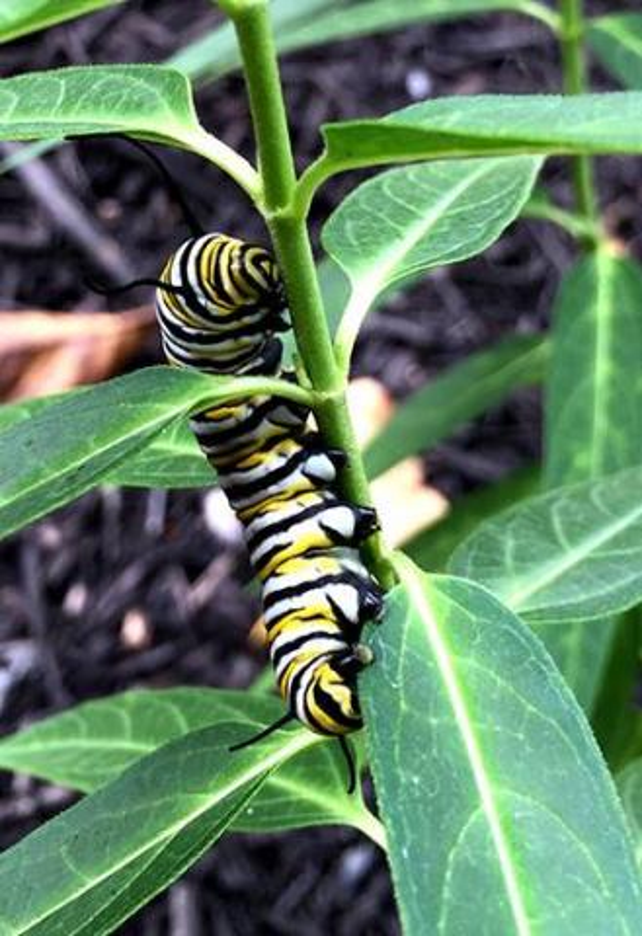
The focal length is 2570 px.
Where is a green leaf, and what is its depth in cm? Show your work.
Location: (420, 223)
Edges: (340, 266), (539, 160)
Size in pixels = √((539 - 340)² + (266 - 160)²) = 225 px
Physical size ≈ 1.8 cm
Distance = focal length × physical size / size in pixels = 2570 × 1.8 / 225 = 20.6 cm
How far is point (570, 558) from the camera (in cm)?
20.6
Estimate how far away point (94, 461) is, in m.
0.171
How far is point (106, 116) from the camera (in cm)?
17.8
